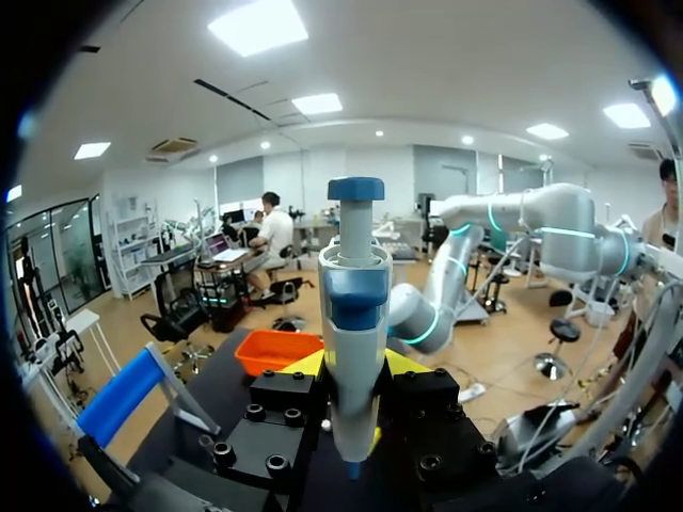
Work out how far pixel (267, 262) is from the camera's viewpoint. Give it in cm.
260.4cm or so.

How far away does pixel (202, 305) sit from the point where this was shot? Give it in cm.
Somewhere near 153.5cm.

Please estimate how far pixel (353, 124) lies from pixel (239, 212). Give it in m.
Roughly 3.798m.

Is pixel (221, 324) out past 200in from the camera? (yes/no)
no

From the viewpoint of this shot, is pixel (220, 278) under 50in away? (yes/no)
no

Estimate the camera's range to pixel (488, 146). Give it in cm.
I'd estimate 392.7cm.

